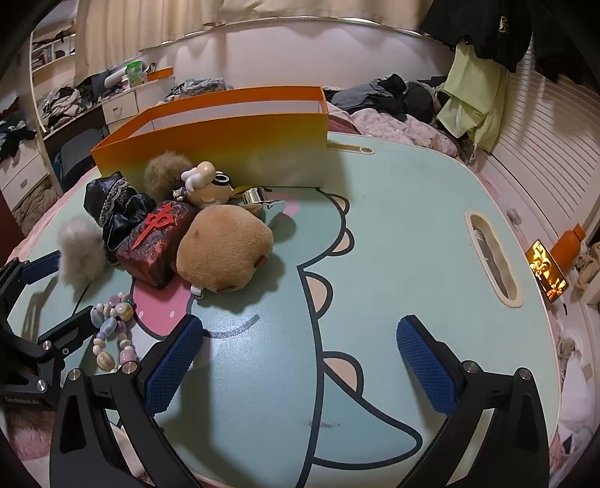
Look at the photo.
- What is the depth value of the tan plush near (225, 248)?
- Around 10.8 centimeters.
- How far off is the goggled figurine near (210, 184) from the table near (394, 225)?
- Around 13.3 centimeters.
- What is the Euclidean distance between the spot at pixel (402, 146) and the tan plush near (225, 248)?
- Around 26.9 centimeters.
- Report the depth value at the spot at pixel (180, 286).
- Around 12.5 centimeters.
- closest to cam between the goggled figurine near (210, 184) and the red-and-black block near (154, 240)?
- The red-and-black block.
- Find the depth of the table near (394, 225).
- Around 16.0 centimeters.
